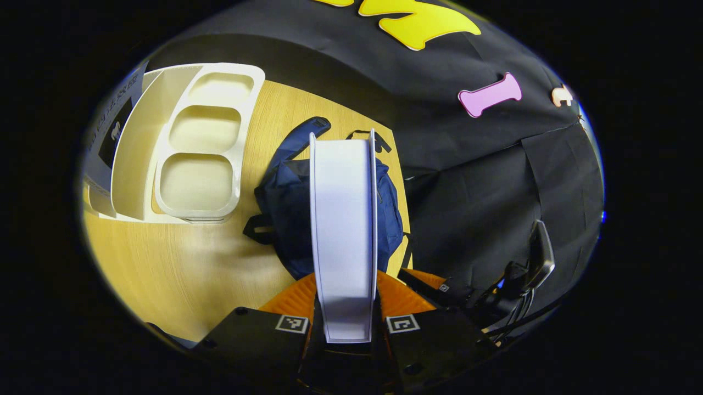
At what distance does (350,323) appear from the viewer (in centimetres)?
10.3

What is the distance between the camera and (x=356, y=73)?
36.0 cm

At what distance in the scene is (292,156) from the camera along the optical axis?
0.357m

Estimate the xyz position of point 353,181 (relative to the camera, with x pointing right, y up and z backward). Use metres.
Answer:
(0.002, 0.012, -0.101)

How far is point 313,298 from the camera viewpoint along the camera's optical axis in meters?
0.095

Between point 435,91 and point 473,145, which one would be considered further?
point 473,145

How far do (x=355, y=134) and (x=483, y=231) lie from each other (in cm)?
83.1

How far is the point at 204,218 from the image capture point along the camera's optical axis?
147mm

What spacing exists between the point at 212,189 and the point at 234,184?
2.9 cm

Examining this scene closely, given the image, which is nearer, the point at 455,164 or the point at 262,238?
the point at 262,238

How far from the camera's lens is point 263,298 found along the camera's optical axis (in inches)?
10.39

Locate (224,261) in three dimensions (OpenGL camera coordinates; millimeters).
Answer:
(-229, -129, -234)

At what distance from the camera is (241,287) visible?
0.242m

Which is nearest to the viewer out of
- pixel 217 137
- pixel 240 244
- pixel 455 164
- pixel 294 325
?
pixel 294 325

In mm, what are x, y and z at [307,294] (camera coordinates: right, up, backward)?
(-30, -73, -99)

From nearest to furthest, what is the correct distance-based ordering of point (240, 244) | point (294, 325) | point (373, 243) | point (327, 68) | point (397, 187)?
point (294, 325), point (373, 243), point (240, 244), point (327, 68), point (397, 187)

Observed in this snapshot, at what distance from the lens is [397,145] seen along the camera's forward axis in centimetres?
76.8

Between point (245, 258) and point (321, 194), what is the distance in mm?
273

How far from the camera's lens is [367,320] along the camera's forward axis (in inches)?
4.04

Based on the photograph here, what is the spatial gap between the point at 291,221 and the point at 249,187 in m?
0.114

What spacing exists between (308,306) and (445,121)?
29.95 inches

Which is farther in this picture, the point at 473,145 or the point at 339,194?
the point at 473,145

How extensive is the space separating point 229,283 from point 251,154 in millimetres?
295
